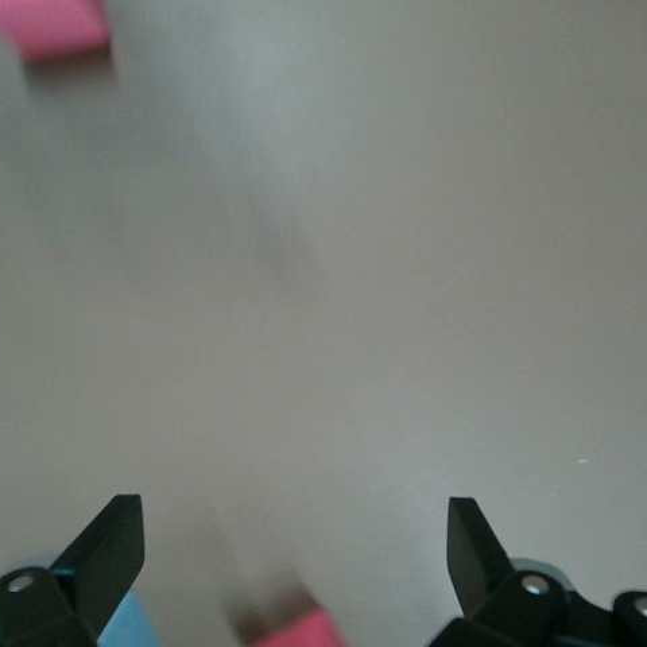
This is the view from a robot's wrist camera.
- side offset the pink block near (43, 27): 16.7 cm left
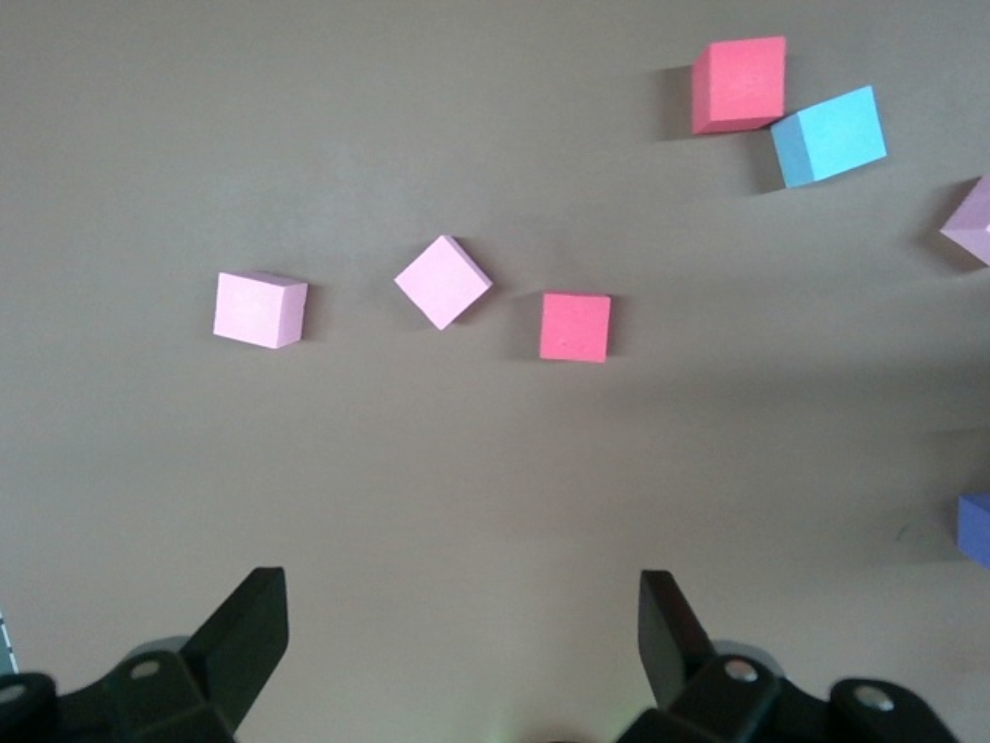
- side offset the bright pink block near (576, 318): 7.9 cm right
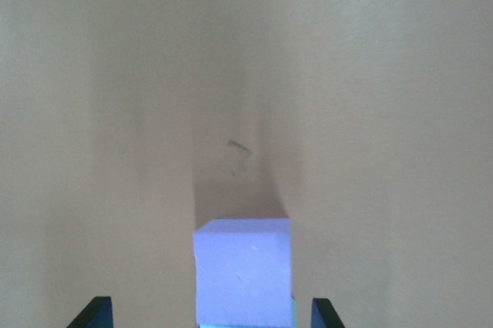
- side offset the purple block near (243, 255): 1.6 cm right
